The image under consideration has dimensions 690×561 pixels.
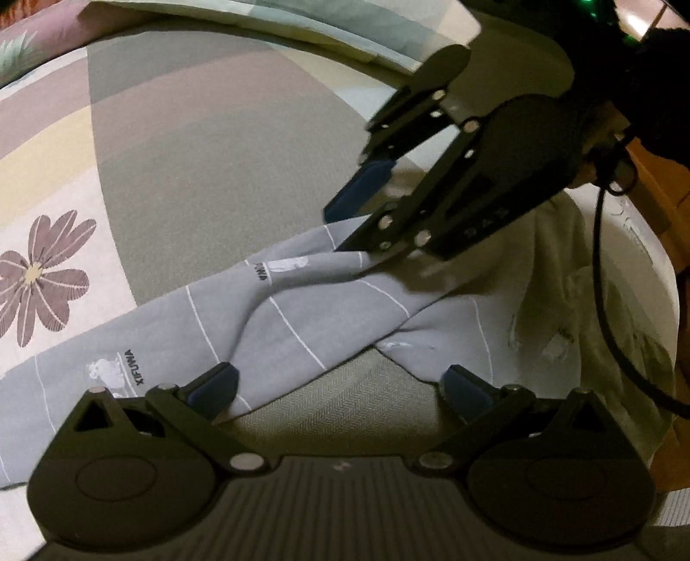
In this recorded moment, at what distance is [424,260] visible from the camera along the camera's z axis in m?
0.185

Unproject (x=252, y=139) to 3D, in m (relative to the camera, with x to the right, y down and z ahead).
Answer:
(-0.072, -0.122, 0.231)

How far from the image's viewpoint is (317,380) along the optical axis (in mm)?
152

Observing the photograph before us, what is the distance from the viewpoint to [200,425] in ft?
0.232

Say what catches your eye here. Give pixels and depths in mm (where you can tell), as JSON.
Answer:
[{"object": "grey garment", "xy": [280, 319], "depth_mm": 157}, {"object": "black cable", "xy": [599, 305]}, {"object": "patterned bedsheet", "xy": [207, 164], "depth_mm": 210}, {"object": "folded quilt", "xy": [345, 30], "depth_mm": 300}, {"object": "pale beige garment", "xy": [573, 311], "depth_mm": 197}]

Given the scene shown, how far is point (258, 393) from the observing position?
0.142 metres

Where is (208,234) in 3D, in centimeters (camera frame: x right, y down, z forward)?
(-8.2, -3.5, 18.3)

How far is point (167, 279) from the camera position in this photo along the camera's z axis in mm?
164

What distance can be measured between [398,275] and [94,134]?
0.292m

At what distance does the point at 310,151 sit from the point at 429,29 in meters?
0.232

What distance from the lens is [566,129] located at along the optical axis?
7.5cm

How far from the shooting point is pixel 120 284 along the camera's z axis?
15.5cm

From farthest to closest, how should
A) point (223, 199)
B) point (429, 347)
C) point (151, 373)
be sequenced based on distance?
point (223, 199) > point (429, 347) > point (151, 373)

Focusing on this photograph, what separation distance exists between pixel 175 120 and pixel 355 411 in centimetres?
27.0

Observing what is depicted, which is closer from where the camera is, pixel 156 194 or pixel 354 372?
pixel 354 372

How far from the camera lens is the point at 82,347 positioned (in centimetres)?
12.9

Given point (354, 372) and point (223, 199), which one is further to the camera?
point (223, 199)
